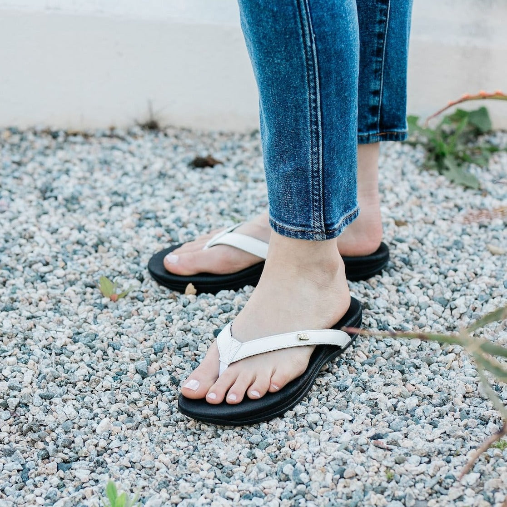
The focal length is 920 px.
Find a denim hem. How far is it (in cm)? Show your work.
Location: (314, 234)
Opposite edges: (275, 231), (356, 217)
Apparent size = sqrt((356 - 275)^2 + (231 - 217)^2) = 82 px
True size: about 7.3 cm
Distance = focal length * true size / apparent size = 920 * 7.3 / 82 = 81.9 cm
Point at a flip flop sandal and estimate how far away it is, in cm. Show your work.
Location: (255, 270)
Opposite edges: (148, 268), (387, 260)
Apparent size = sqrt((387 - 148)^2 + (268 - 260)^2) = 239 px
True size: about 27.0 cm
Distance = focal length * true size / apparent size = 920 * 27.0 / 239 = 103.9 cm
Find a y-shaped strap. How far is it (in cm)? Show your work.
Location: (274, 344)
Opposite edges: (218, 350), (349, 335)
Apparent size = sqrt((349 - 218)^2 + (350 - 335)^2) = 132 px
True size: about 12.4 cm
Distance = focal length * true size / apparent size = 920 * 12.4 / 132 = 86.4 cm
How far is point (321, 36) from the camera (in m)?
0.751
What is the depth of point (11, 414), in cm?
87.3
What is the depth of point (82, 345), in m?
0.958
